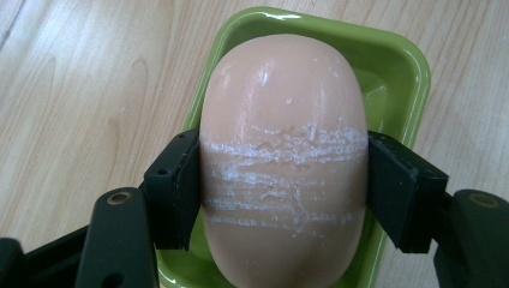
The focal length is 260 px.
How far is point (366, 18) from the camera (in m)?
0.143
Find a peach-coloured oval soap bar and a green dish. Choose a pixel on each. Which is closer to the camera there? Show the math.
Peach-coloured oval soap bar: at (283, 132), depth ≈ 7.0 cm
Green dish: at (385, 59), depth ≈ 11.4 cm
Compare the depths: 7.0 < 11.4
Answer: peach-coloured oval soap bar
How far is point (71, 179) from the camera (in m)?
0.162
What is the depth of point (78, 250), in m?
0.064
